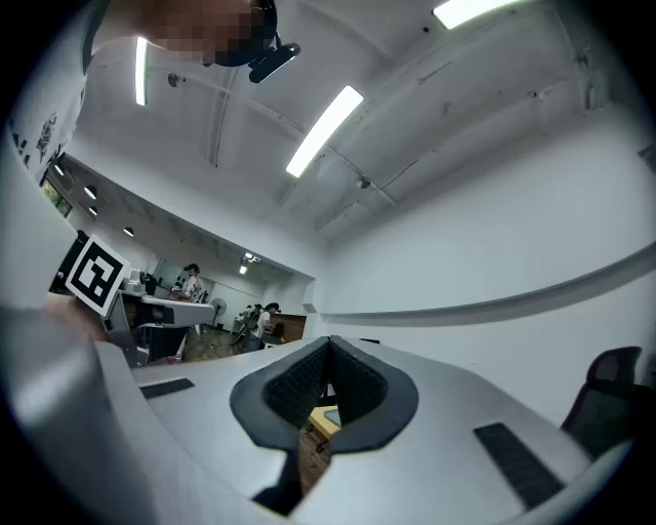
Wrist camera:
What depth would a depth sensor at the camera report for pixel (443, 245)? 1.43 metres
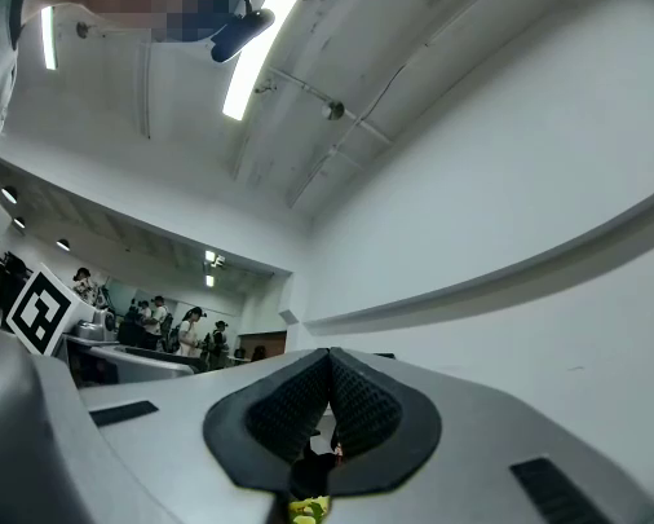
What depth would a depth sensor at the camera report for pixel (210, 171)? 2.42 metres
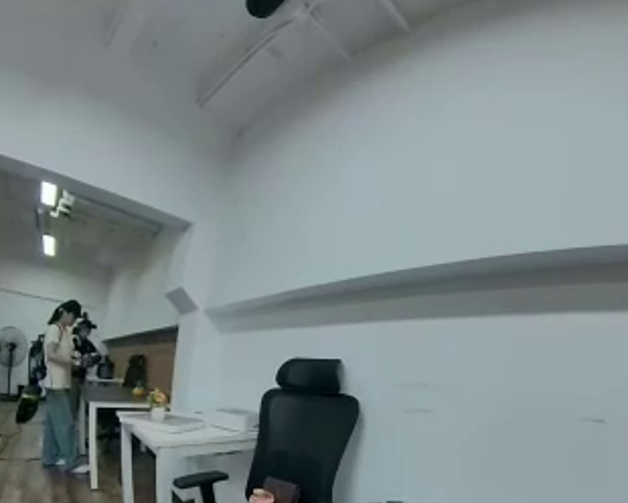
What depth would a depth sensor at the camera report for pixel (422, 193)? 1.20 metres
